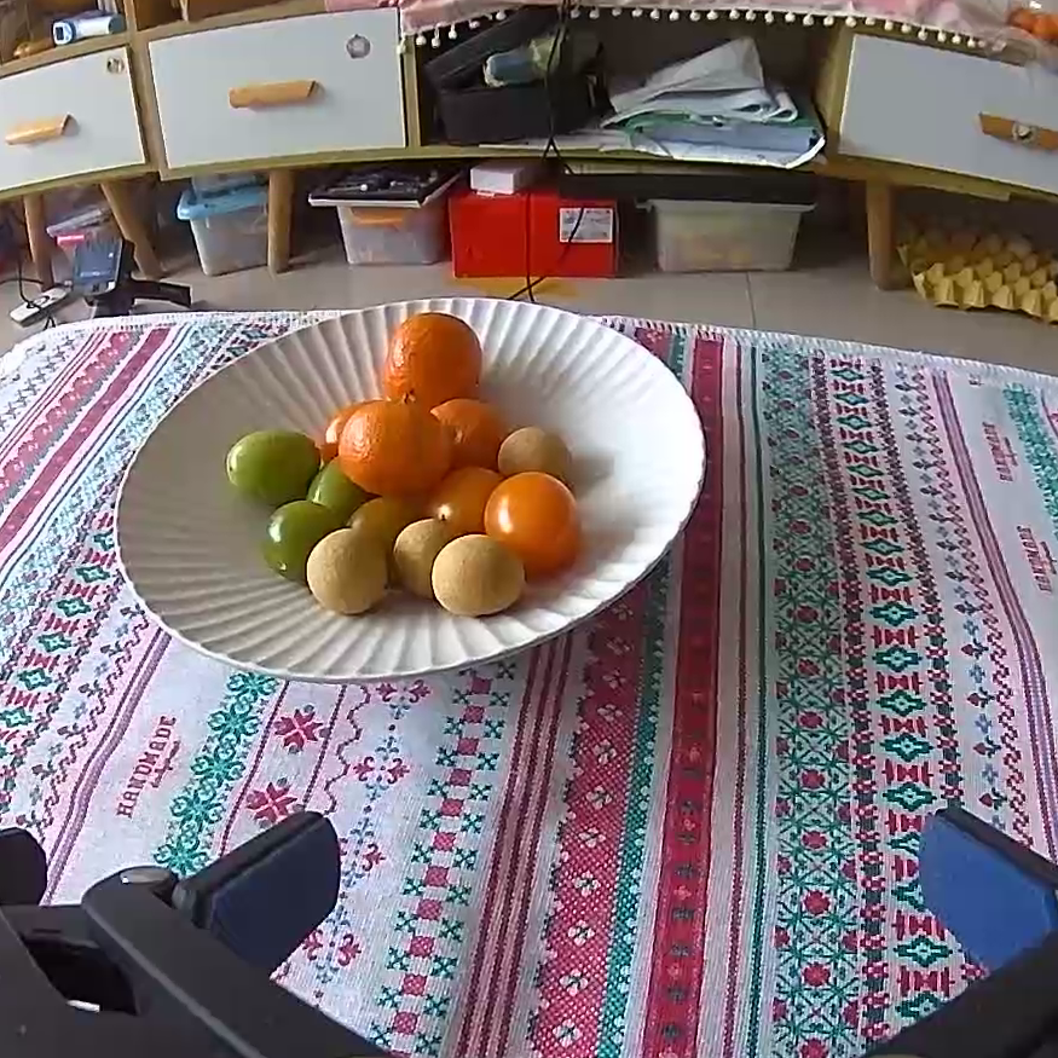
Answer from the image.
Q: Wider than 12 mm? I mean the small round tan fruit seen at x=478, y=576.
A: yes
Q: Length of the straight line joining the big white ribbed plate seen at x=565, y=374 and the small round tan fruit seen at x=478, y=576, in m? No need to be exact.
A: roughly 0.13 m
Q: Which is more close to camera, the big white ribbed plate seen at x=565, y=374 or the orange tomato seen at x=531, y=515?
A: the orange tomato
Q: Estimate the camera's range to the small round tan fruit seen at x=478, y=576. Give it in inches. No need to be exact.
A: roughly 10 in
